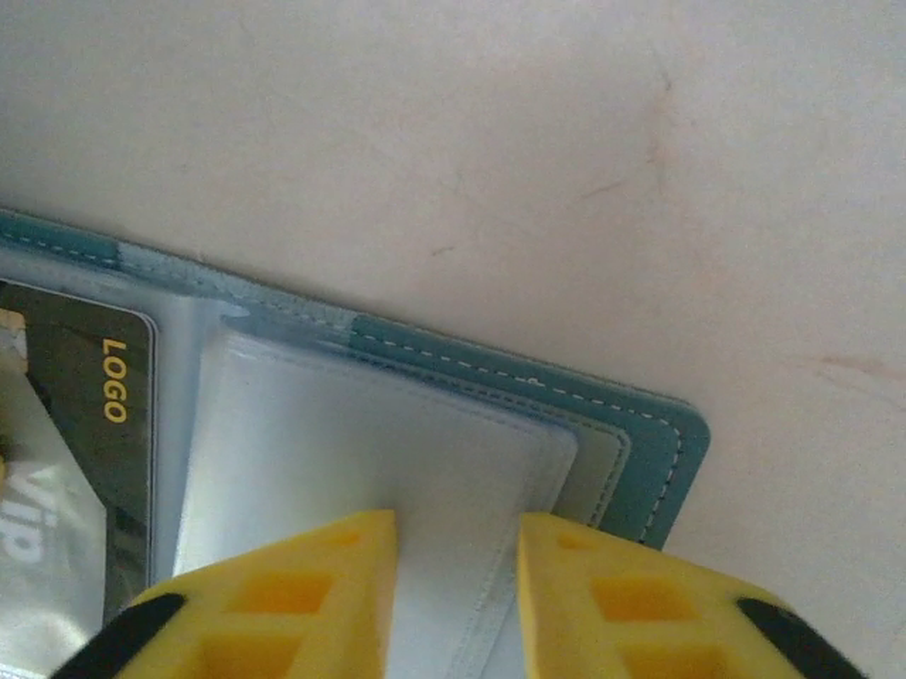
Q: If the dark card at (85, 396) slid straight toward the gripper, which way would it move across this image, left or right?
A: right
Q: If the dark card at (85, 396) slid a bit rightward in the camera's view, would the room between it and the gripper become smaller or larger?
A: smaller
